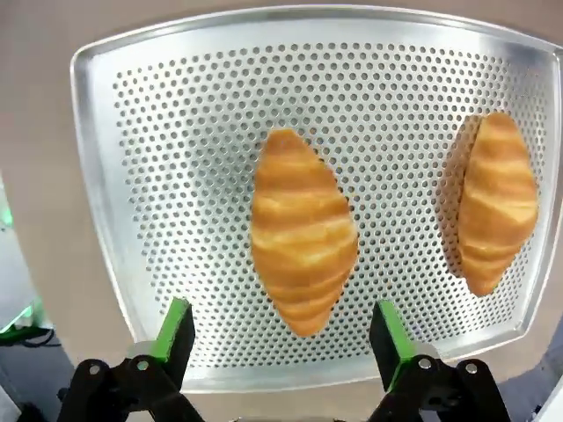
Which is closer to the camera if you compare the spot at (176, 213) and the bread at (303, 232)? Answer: The bread at (303, 232)
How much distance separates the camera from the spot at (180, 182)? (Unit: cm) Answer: 21.2 centimetres
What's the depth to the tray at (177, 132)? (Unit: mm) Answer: 200 millimetres
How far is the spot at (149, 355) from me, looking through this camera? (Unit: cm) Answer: 9.3 centimetres
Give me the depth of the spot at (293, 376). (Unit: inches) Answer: 10.7 inches
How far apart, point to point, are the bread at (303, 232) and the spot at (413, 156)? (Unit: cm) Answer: 10.0 centimetres
